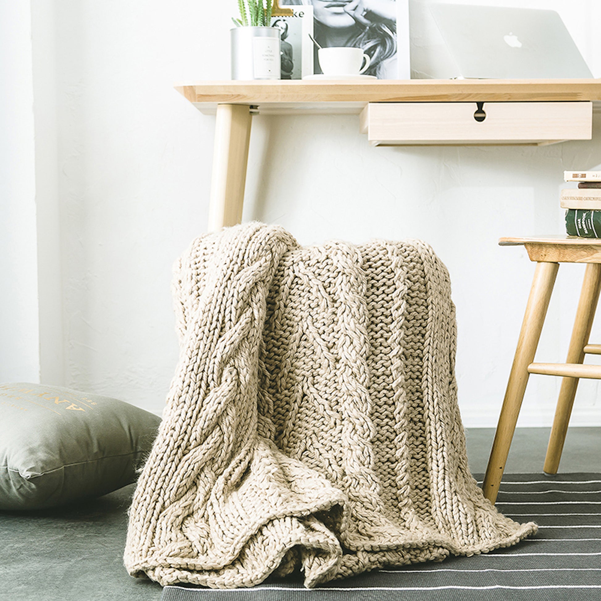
Please tell me how long the white saucer is. Tell me briefly.
15 centimeters, roughly.
Whats the length of the white coffee cup
Tell me briefly.
Approximately 11 centimeters.
Determine the length of the desk drawer. Tell me briefly.
around 47 centimeters
Which of the two, the beige knitted throw blanket or the white saucer, is further from the camera? Answer in a sentence.
The white saucer is farther.
Is the white ceramic planter small enough across to fit a 5.7 centimeters opening? (Y/N)
N.
